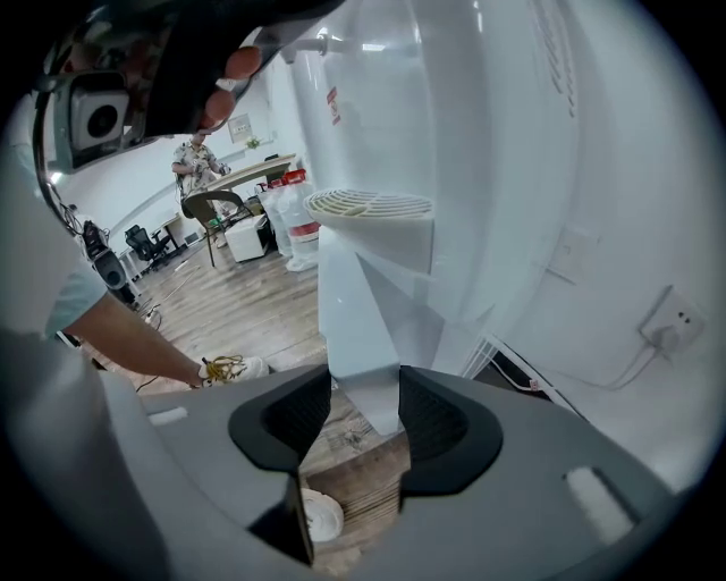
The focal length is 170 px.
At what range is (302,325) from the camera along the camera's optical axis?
625mm

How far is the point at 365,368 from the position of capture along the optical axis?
0.10 meters

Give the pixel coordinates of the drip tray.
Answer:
(369, 204)

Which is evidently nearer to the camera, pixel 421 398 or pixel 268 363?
pixel 421 398

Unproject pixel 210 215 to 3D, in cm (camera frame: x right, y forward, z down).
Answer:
(-120.4, 111.3, -54.8)

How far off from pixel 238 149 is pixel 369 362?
4482mm

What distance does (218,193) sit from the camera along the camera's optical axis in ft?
3.38

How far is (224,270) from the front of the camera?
1.24 m

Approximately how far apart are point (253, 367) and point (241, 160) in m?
4.13

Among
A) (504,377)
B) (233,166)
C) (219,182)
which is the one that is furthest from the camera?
(233,166)

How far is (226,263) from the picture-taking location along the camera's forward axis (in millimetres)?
1361

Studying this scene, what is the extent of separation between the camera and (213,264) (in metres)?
1.40

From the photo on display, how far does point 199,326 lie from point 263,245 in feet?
2.53

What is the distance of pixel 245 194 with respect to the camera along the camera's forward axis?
306.0 centimetres

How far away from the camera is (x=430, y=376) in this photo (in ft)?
0.28

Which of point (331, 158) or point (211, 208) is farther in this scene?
point (211, 208)

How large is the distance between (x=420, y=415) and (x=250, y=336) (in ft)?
2.38

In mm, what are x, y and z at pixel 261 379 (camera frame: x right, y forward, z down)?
(-50, 77, 52)
